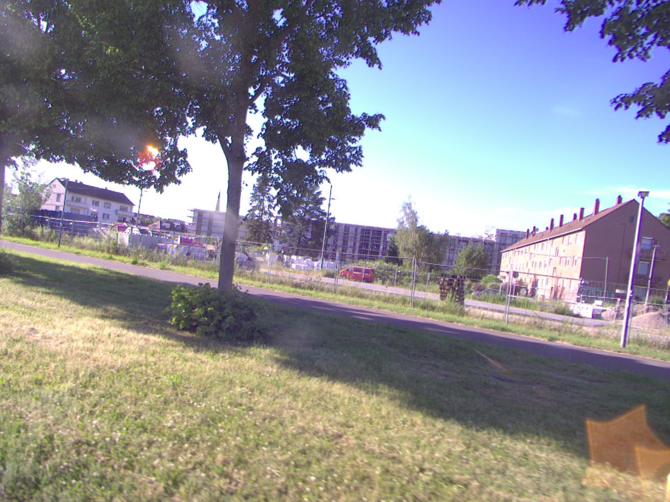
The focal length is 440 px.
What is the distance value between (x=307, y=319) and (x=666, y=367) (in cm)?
873

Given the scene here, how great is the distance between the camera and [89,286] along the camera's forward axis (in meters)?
12.2

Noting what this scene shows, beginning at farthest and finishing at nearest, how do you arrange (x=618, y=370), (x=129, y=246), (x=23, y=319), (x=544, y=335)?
(x=129, y=246) → (x=544, y=335) → (x=618, y=370) → (x=23, y=319)

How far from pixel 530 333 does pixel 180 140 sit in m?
11.4

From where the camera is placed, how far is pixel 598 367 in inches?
371

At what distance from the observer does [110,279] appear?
14383mm

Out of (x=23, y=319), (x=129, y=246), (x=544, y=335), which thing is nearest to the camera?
(x=23, y=319)

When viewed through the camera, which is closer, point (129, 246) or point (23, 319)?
point (23, 319)

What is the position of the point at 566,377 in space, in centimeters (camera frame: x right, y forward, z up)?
(423, 819, -224)

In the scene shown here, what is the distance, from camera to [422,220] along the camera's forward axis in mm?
70227

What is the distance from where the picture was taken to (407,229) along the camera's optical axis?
68.5 meters

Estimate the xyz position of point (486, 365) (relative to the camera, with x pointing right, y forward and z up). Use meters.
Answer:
(2.89, 8.54, -2.12)

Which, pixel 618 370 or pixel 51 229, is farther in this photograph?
pixel 51 229

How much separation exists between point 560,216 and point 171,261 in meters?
68.8

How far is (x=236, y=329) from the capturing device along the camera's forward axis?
7.69 m

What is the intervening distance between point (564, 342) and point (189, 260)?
1889 cm

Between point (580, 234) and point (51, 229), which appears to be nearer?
point (51, 229)

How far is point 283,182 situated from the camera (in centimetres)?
993

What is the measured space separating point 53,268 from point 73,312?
32.6ft

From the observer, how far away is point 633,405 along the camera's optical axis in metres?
6.42

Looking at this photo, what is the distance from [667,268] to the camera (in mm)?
52011

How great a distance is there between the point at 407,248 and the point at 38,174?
4670cm

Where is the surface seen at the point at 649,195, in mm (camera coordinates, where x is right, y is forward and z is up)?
(8789, 12796, 1496)
